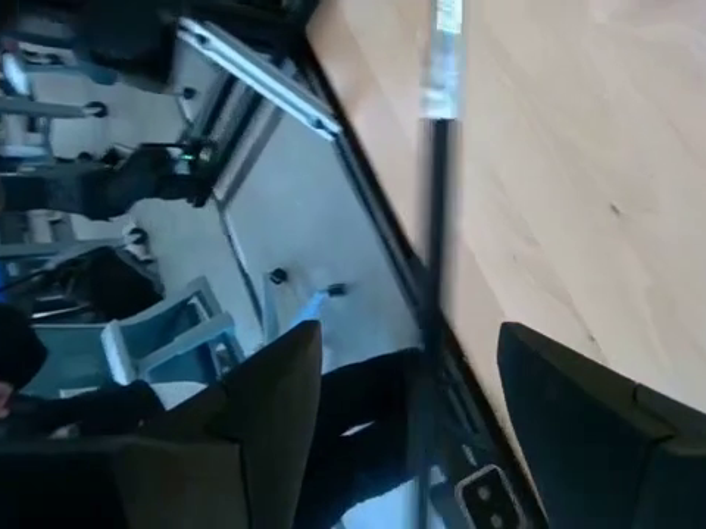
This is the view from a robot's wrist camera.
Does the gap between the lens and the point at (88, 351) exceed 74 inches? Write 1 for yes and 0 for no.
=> 0
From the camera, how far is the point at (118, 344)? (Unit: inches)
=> 49.0 inches from the camera.
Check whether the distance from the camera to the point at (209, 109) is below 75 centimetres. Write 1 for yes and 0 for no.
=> 1
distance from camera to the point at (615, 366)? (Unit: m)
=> I'd estimate 0.267 metres.
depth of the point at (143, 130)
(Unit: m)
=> I'd estimate 3.112 metres.
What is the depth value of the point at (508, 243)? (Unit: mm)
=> The camera is 311 millimetres from the point at (508, 243).
